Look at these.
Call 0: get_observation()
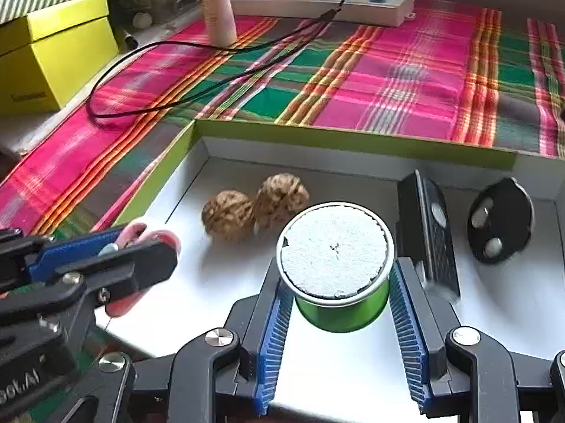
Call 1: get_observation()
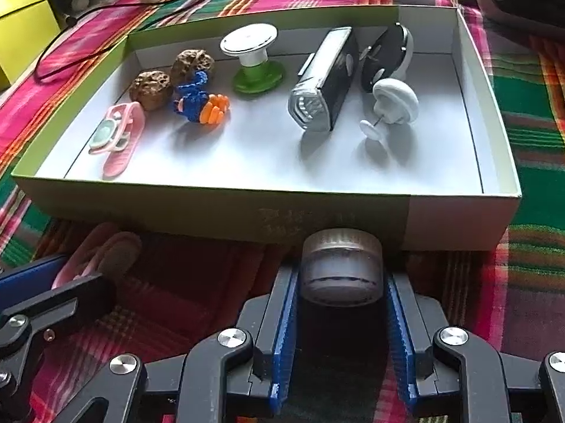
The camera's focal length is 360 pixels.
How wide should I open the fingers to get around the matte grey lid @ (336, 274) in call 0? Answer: 1.2 in.
